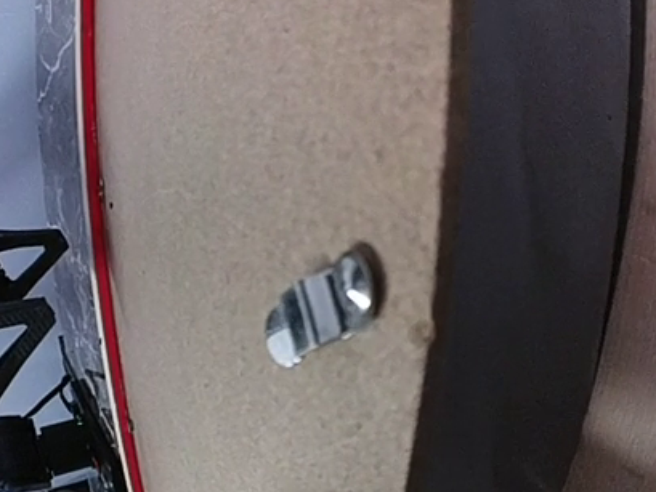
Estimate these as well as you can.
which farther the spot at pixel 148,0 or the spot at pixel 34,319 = spot at pixel 34,319
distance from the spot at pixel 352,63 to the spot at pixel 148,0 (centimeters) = 13
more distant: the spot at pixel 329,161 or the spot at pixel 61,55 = spot at pixel 61,55
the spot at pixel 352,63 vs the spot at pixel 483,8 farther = spot at pixel 483,8
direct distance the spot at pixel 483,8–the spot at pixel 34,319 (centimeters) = 26
